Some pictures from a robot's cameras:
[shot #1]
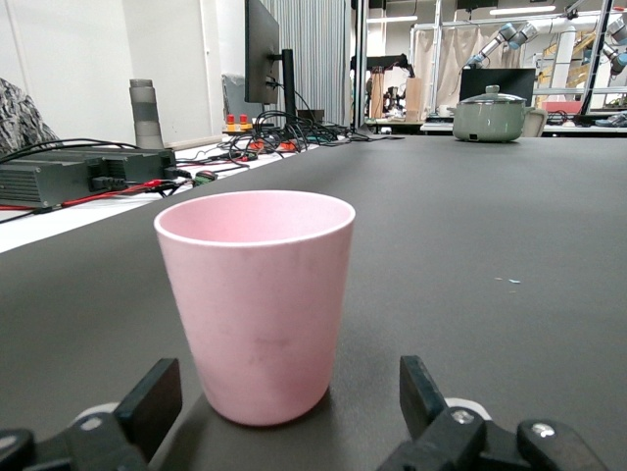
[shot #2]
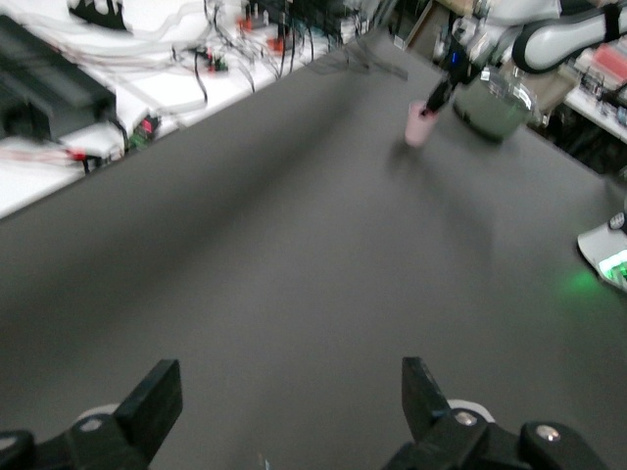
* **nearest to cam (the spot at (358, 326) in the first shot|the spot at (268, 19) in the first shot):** the spot at (358, 326) in the first shot
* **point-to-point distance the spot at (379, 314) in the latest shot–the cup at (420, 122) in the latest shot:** 58.3 cm
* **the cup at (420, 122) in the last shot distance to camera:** 98.0 cm
